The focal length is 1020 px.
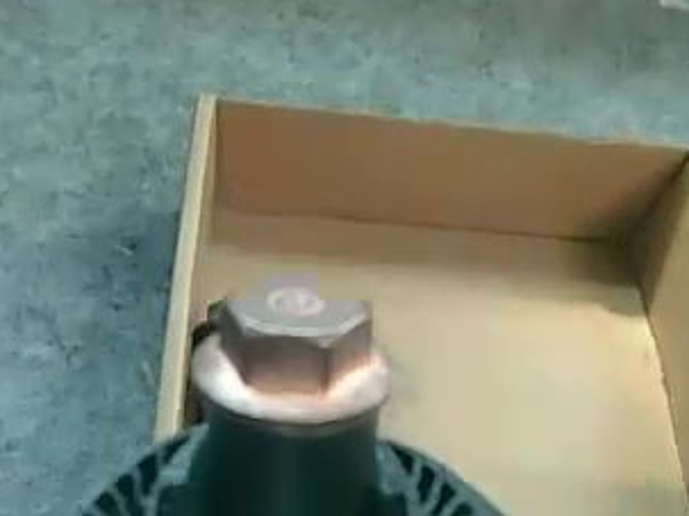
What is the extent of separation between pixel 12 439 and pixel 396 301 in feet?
0.386

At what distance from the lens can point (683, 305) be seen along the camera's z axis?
0.304 m

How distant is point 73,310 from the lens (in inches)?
11.56

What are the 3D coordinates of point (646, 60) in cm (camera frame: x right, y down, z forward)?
(12.0, -7.8, 40.7)

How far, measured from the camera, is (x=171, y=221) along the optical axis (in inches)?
12.56

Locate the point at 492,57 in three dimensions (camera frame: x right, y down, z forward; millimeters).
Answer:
(57, -77, 392)

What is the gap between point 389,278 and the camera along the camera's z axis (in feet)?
1.043

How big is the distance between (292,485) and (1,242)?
22.2 cm

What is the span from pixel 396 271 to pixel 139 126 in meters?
0.099

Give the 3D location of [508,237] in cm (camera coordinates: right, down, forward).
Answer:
(5.4, -0.7, 33.6)

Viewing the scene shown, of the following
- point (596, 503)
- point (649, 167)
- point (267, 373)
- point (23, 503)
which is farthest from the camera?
point (649, 167)

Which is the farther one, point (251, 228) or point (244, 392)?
point (251, 228)

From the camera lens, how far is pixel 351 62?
377mm

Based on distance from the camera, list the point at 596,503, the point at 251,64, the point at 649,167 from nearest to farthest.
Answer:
the point at 596,503 < the point at 649,167 < the point at 251,64

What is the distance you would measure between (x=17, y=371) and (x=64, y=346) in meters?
0.014

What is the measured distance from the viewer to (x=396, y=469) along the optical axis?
4.55 inches

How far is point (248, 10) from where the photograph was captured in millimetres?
384

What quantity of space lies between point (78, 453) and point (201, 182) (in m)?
0.078

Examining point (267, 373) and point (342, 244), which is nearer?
point (267, 373)

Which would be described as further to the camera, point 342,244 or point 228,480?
point 342,244

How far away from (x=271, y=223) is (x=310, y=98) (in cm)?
6.0

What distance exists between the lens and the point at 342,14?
0.392 meters

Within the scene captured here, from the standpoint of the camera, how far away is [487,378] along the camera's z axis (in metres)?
0.303
